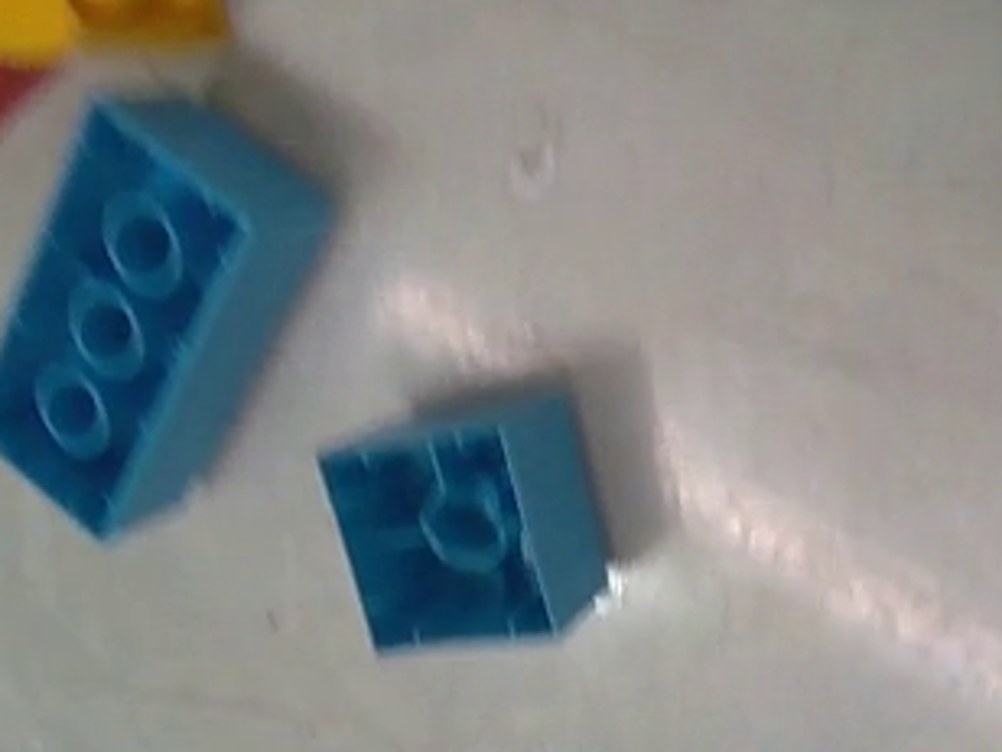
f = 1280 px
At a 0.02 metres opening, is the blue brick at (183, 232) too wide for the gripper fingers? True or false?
True
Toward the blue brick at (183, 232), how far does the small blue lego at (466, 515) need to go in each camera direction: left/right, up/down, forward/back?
0.040 metres left, 0.041 metres up and 0.007 metres back
